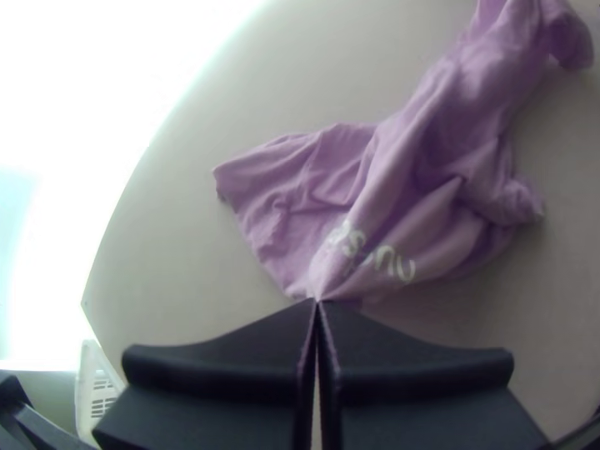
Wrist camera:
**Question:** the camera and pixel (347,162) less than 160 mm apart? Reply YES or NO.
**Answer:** NO

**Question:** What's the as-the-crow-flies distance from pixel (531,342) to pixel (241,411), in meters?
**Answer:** ~0.274 m

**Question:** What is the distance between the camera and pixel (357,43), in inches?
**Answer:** ~13.3 in

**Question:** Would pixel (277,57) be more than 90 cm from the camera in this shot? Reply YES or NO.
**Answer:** NO

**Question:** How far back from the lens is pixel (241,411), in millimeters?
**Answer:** ~38 mm

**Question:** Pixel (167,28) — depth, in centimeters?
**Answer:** ~48.3 cm

